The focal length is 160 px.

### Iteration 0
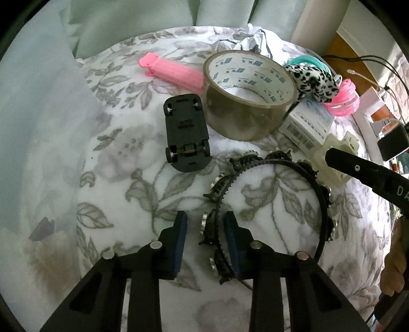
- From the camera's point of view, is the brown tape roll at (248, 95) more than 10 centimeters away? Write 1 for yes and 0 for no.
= 1
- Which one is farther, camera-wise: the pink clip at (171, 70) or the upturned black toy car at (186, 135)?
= pink clip
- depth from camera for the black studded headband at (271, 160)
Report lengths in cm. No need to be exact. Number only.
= 13
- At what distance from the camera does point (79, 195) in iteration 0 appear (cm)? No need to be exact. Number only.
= 12

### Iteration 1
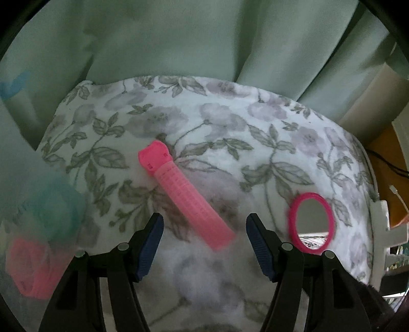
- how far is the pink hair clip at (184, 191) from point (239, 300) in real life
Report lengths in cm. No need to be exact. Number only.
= 11
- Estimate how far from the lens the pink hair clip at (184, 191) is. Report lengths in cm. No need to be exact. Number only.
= 12
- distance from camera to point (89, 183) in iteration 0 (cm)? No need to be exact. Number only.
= 13
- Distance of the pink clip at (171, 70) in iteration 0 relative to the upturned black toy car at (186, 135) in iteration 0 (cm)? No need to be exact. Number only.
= 10
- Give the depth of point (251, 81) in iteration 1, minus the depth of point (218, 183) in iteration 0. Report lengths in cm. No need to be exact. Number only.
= 7
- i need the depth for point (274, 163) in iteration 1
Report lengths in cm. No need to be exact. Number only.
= 16
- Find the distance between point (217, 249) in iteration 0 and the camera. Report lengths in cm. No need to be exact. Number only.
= 11
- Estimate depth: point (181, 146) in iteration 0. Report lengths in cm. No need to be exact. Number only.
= 12
